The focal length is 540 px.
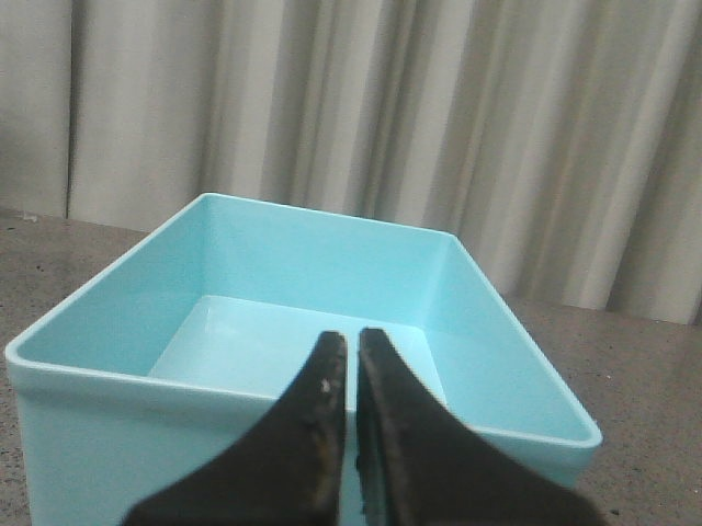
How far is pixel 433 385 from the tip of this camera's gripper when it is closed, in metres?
0.333

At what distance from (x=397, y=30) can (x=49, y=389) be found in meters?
0.552

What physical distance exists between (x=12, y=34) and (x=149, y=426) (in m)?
0.576

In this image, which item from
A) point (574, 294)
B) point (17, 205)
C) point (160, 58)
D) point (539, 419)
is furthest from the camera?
point (574, 294)

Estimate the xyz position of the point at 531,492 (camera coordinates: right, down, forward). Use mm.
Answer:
(19, 26, 56)

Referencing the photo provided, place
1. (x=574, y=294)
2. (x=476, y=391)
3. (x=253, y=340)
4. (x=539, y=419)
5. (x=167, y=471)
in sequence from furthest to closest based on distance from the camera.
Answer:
(x=574, y=294), (x=253, y=340), (x=476, y=391), (x=539, y=419), (x=167, y=471)

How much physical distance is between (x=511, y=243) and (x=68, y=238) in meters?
0.527

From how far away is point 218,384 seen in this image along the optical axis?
384 millimetres

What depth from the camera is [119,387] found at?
203mm

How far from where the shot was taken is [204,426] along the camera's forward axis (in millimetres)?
210

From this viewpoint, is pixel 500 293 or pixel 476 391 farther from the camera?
pixel 500 293

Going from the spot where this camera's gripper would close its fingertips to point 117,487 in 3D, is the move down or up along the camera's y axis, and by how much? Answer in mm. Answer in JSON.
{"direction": "down", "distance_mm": 66}

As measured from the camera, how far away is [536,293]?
714 millimetres

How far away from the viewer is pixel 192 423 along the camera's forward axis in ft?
0.687

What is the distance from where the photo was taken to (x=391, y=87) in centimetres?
65.3

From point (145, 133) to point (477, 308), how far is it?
44.8cm

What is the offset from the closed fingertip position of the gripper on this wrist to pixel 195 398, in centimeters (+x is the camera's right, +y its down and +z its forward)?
(-5.8, 2.6, 8.8)

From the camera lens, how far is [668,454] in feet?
1.356

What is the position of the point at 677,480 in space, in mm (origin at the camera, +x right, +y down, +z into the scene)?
(229, 168, 383)

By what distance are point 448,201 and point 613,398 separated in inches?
11.75

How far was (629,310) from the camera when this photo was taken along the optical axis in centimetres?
71.6

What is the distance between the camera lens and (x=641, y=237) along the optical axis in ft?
2.269

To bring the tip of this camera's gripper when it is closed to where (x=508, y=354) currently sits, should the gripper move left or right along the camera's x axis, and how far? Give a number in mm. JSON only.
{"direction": "right", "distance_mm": 92}

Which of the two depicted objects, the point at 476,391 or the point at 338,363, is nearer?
the point at 338,363

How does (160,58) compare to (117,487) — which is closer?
(117,487)

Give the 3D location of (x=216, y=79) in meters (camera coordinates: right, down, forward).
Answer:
(-0.160, -0.192, 0.644)

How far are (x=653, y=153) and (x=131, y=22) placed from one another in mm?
622
